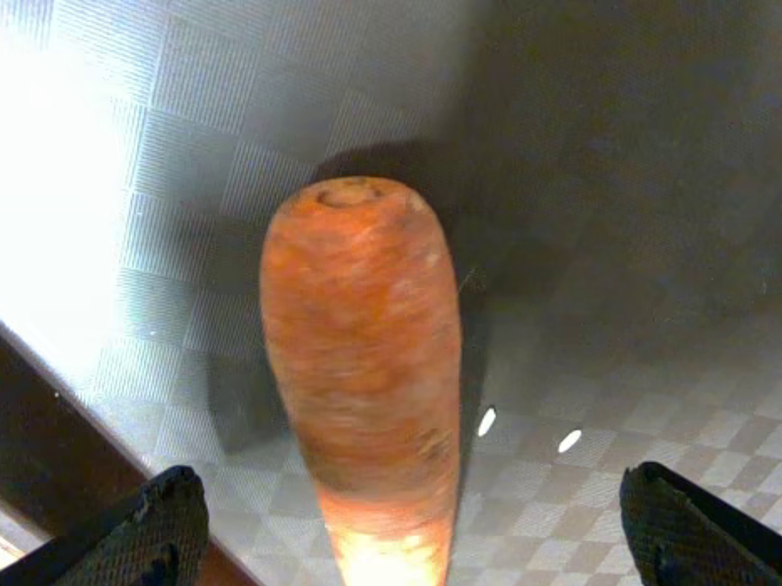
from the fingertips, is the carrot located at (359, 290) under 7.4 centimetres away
yes
